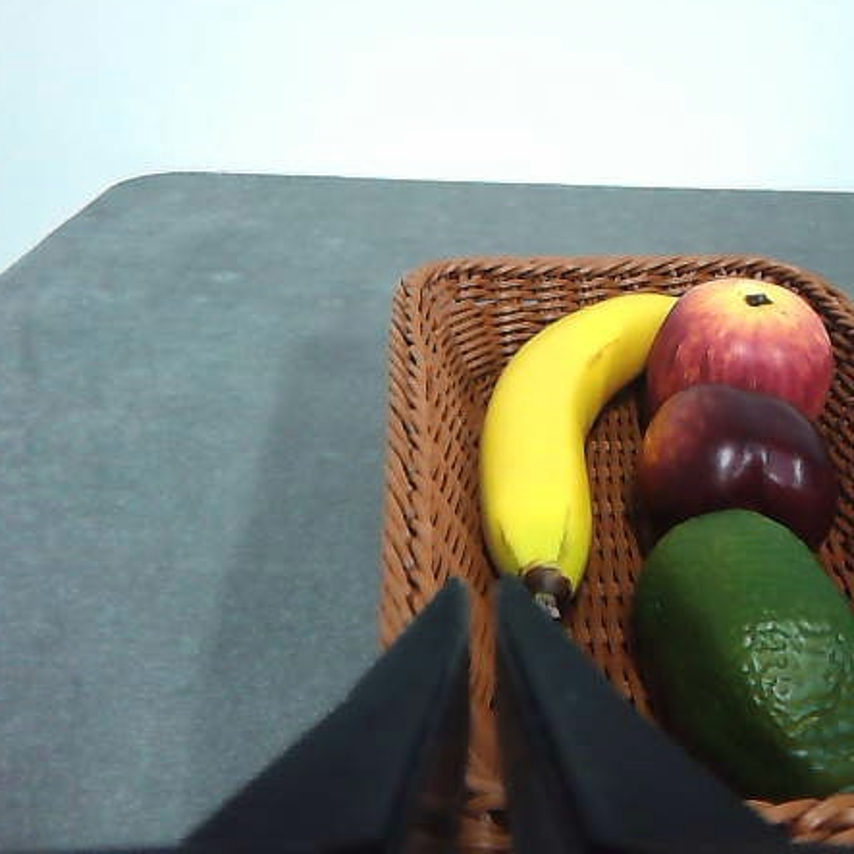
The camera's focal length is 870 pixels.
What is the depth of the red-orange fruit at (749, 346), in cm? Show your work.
True span ≈ 6.6 cm
Opposite edges: (655, 342), (832, 351)
Span in pixels = √((832 − 655)² + (351 − 342)²) = 177 px
Depth = focal length × true span ÷ span in pixels = 870 × 6.6 ÷ 177 = 32.4 cm
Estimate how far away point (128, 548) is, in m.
0.324
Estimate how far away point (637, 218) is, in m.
0.661
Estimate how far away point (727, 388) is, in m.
0.301
